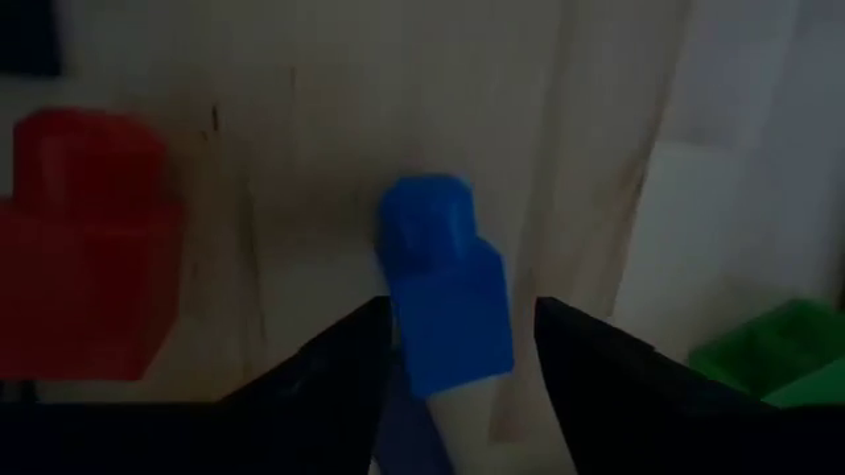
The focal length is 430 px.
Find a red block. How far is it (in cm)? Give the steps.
Location: (86, 244)
Edge pixels: (91, 111), (91, 379)
Span in pixels = 379 - 111 = 268 px
Real span ~ 6.0 cm
Distance from the camera = focal length * real span / span in pixels = 430 * 6.0 / 268 = 9.6 cm
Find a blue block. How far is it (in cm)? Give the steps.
Location: (442, 284)
Edge pixels: (420, 176), (470, 380)
Span in pixels = sqrt((470 - 420)**2 + (380 - 176)**2) = 210 px
Real span ~ 5.9 cm
Distance from the camera = focal length * real span / span in pixels = 430 * 5.9 / 210 = 12.1 cm
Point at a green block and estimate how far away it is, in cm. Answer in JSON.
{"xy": [779, 350], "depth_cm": 17.9}
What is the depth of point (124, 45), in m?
0.10
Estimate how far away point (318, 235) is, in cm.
13.0
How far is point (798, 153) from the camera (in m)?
0.17
